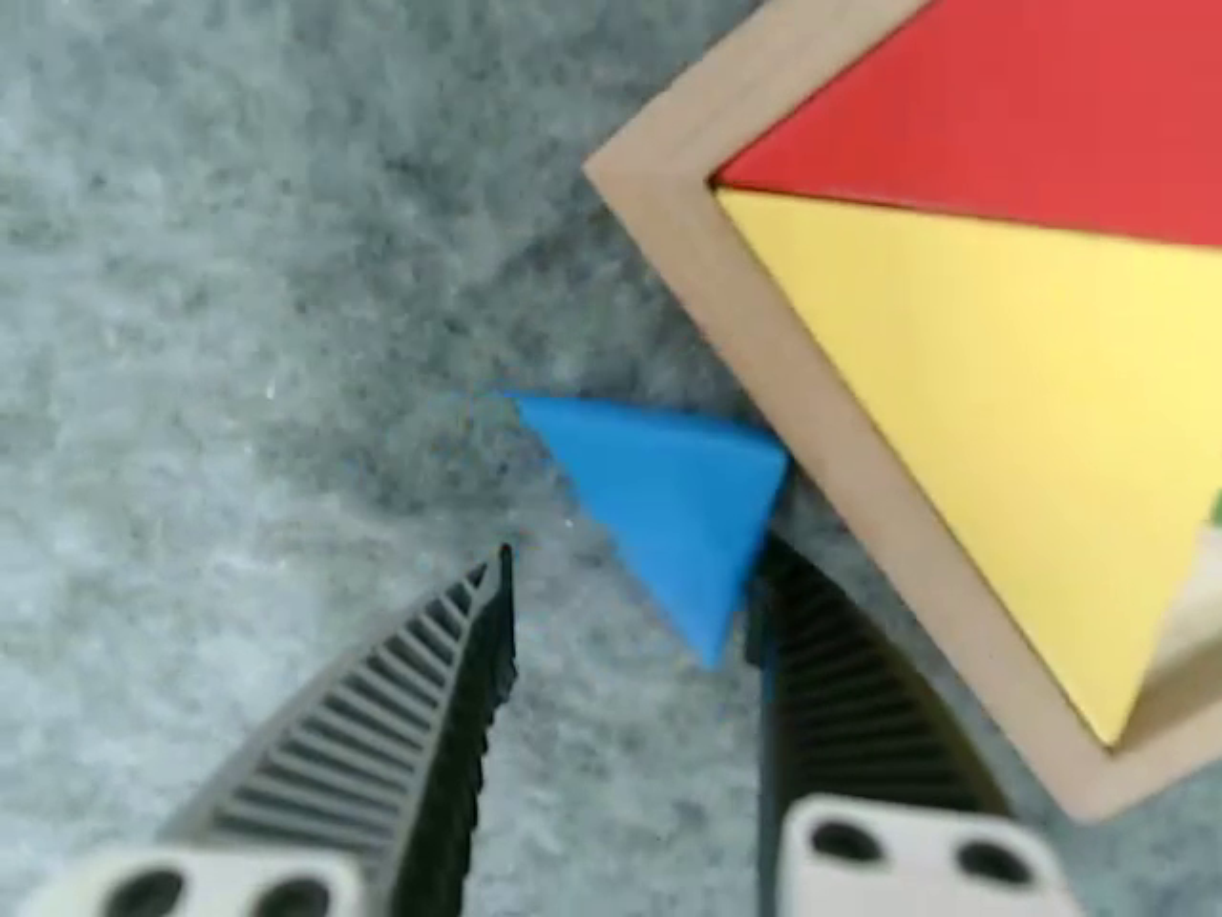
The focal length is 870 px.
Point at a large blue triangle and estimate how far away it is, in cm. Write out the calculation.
Position in the image: (680, 486)
Edge pixels: (613, 534), (754, 432)
Apparent size = √((754 - 613)² + (534 - 432)²) = 174 px
Physical size ≈ 2.2 cm
Depth = focal length × physical size / apparent size = 870 × 2.2 / 174 = 11.0 cm
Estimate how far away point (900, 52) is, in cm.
8.4
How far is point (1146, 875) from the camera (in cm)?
14.2
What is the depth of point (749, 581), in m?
0.11
